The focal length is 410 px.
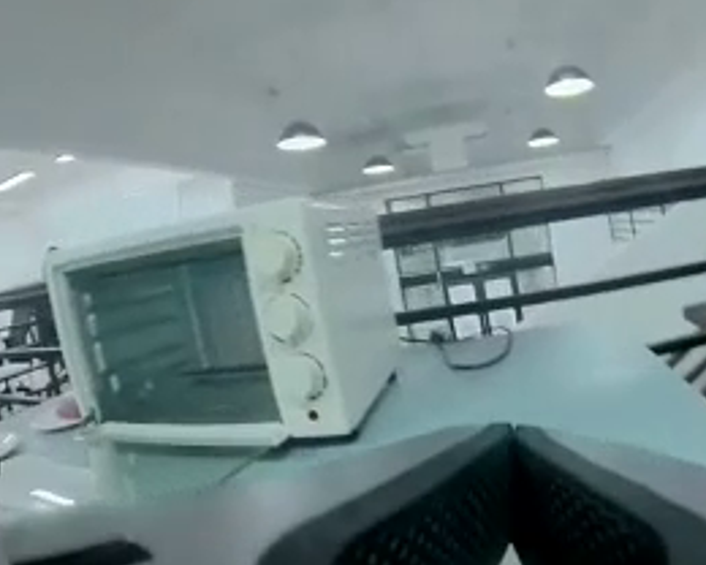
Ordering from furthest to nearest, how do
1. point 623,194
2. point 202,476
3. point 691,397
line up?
1. point 623,194
2. point 202,476
3. point 691,397

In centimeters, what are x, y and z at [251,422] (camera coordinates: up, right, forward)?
(-17.0, -13.0, 53.1)

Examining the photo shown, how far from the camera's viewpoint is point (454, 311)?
0.888 metres

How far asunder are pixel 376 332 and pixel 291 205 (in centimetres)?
22.0

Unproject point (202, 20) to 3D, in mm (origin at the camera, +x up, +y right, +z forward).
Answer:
(2325, -1569, 3583)

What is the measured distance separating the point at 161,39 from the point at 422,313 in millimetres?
4157

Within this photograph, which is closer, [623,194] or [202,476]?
[202,476]

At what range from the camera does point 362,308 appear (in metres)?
0.529

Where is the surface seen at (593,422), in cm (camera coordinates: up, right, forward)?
(-14.8, 22.5, 35.0)

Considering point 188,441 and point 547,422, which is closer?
point 547,422

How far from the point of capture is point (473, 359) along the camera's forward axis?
0.628 m

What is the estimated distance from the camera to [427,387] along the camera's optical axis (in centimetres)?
58.0

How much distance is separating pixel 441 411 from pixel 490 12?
4.131 metres

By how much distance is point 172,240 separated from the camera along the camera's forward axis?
483 millimetres

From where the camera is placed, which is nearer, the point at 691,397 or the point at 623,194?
the point at 691,397

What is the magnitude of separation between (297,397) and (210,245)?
191 millimetres

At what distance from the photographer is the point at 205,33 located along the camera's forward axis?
3.784m

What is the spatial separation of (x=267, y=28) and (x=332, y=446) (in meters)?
4.296

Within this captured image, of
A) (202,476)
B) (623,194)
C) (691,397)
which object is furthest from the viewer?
(623,194)

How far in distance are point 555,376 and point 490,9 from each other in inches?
159.62

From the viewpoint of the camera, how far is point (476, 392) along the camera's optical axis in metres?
0.513

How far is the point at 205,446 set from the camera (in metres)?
0.521

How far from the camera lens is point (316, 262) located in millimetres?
431
